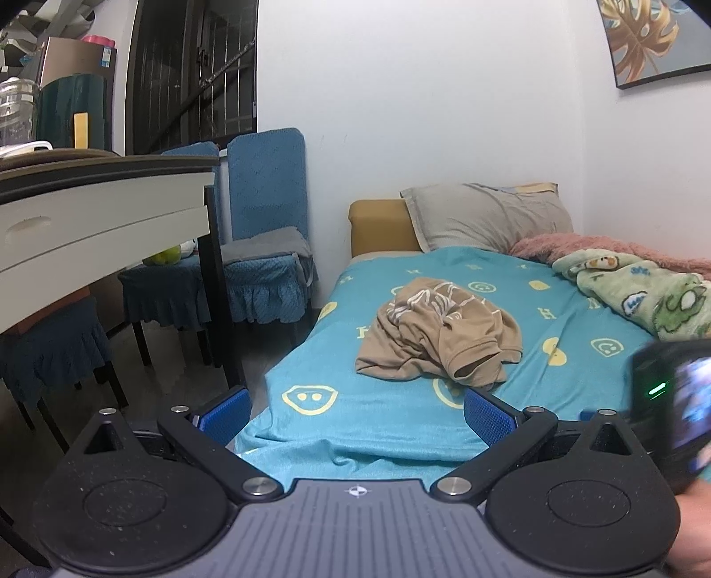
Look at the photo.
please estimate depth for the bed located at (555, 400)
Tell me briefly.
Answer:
Looks like 15.1 in.
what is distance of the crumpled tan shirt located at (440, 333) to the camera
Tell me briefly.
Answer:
Looks like 18.9 in.
